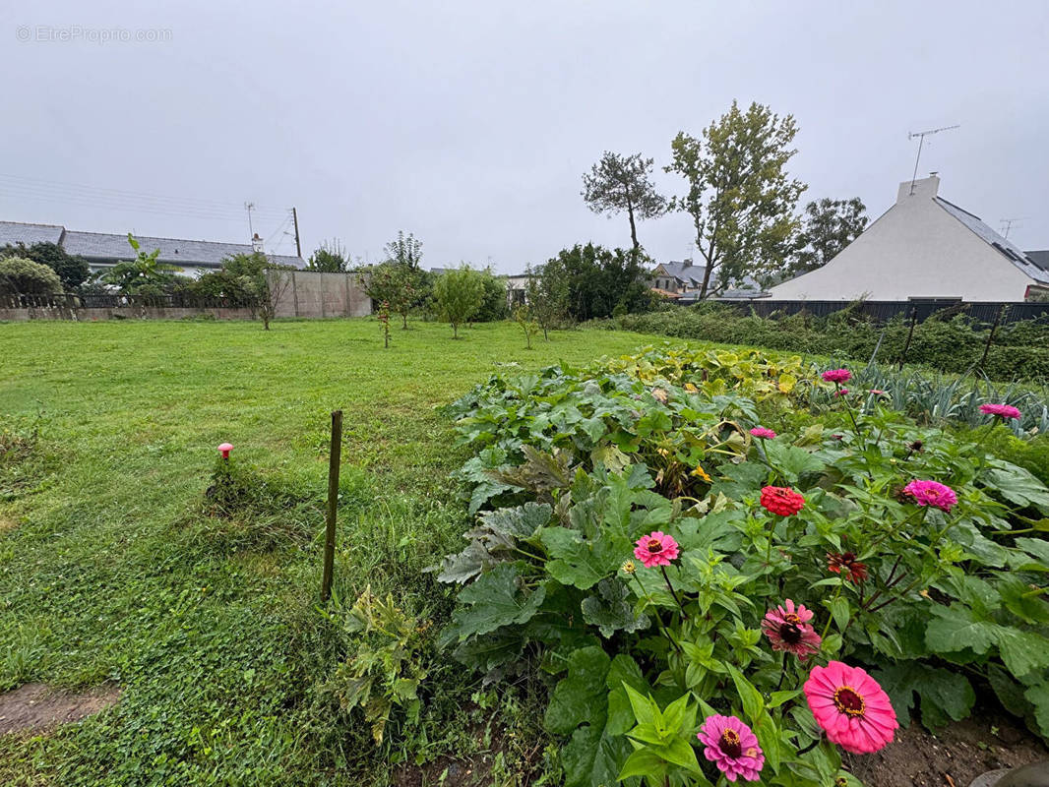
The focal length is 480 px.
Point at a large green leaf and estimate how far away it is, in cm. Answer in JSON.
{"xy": [931, 692], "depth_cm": 89.5}
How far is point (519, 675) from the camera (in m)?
1.067
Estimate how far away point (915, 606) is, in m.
0.903
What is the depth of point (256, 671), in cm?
110.9
